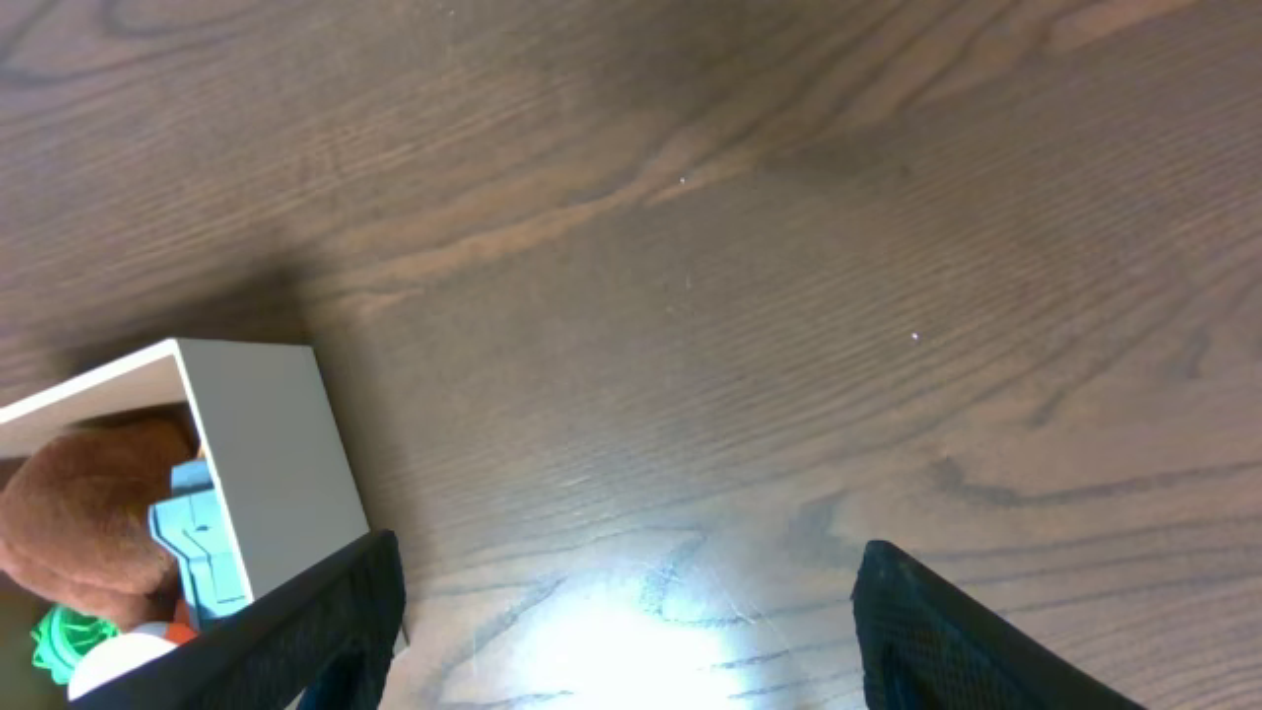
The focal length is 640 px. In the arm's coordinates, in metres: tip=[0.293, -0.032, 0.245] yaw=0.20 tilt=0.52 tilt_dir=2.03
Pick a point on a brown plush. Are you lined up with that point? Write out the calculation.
Brown plush: pixel (81, 555)
Going straight down, the gripper lands at: (695, 450)
Gap right in the picture: about -0.292 m
Gap up in the picture: about -0.050 m
Picture right, in the arm's axes = (cos(yaw), sin(yaw)) = (cos(0.20), sin(0.20)) = (0.980, 0.199)
Picture up, in the arm's axes = (-sin(yaw), cos(yaw)) = (-0.199, 0.980)
Move = gap right * picture right + gap up * picture up = -0.292 * (0.980, 0.199) + (-0.050) * (-0.199, 0.980) = (-0.276, -0.107) m
Goal = tip + move = (0.293, -0.032) + (-0.276, -0.107) = (0.017, -0.139) m
Distance to move = sqrt((-0.276)^2 + (-0.107)^2) = 0.296 m
Lined up (within 0.02 m)? 0.296 >= 0.02, so no
